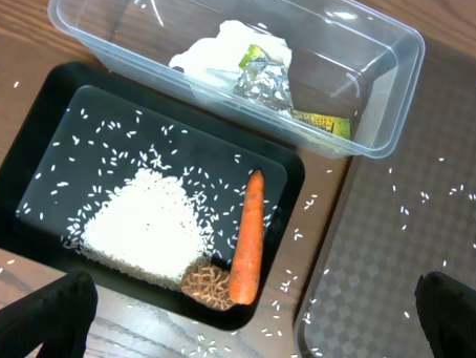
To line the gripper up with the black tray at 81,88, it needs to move 191 millimetres to the left.
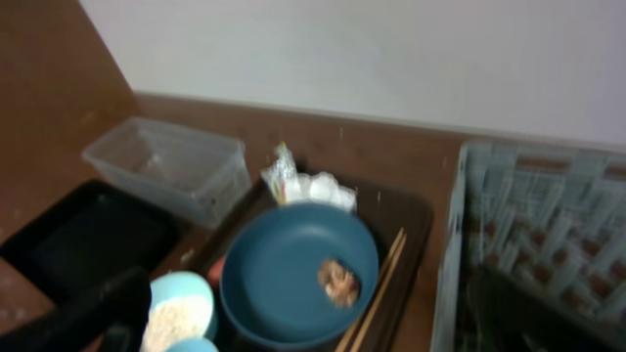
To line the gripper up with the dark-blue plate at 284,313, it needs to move 34 millimetres to the left.
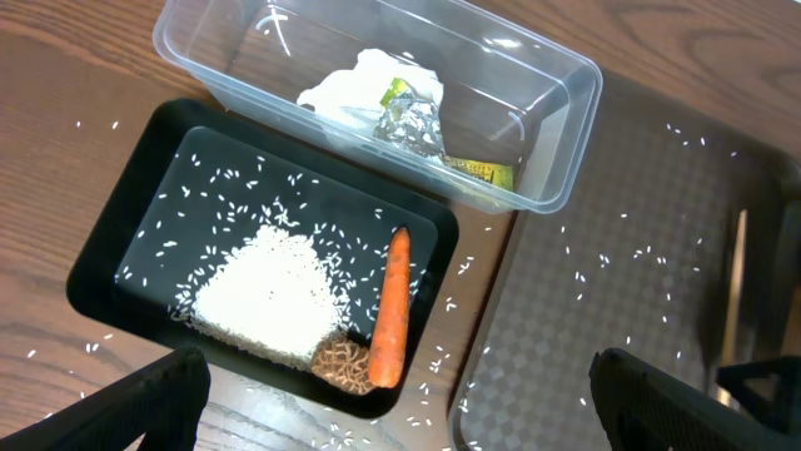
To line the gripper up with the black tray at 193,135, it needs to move 189 millimetres to the left.
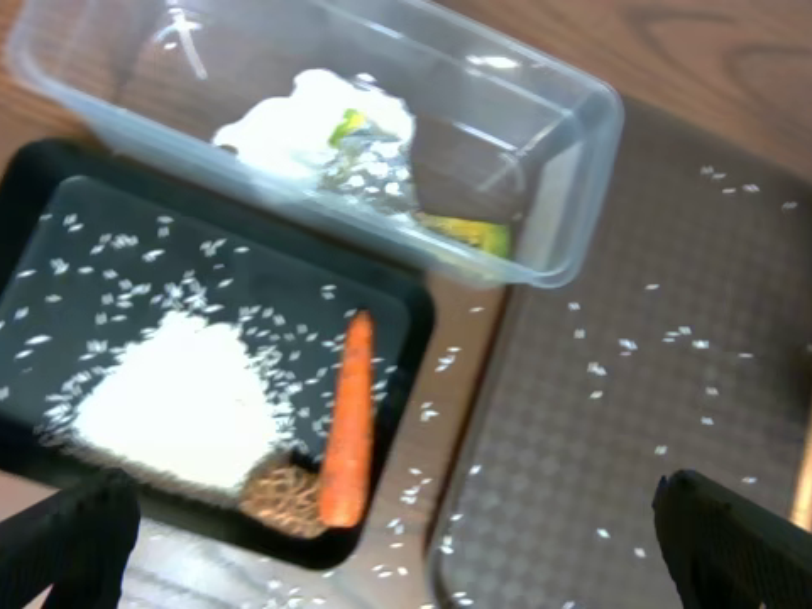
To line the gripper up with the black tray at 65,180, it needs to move 218 millimetres to the left.
